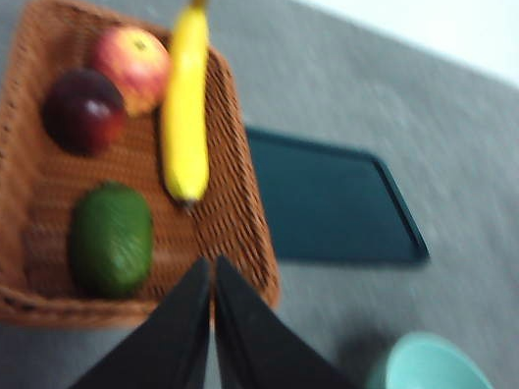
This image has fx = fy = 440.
Prompt: To slip past the avocado seen at (110, 239) without contact, should the gripper travel along the right or left part of the frame? Format: JSON
Response: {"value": "right"}

Prompt: If the dark red-purple fruit seen at (84, 110) is handed over to where the banana seen at (185, 114) sits, which way does it travel in the image, left or right? Format: JSON
Response: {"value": "right"}

Prompt: If paint floods the photo upward from the bottom, does the avocado seen at (110, 239) stay clear of it longer than the banana seen at (185, 114)? Format: JSON
Response: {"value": "no"}

